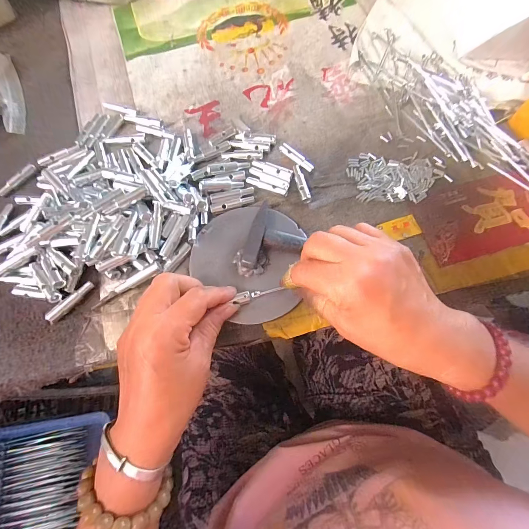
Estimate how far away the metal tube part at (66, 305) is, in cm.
29.3
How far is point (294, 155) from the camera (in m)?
0.342
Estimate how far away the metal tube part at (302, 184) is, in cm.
33.4
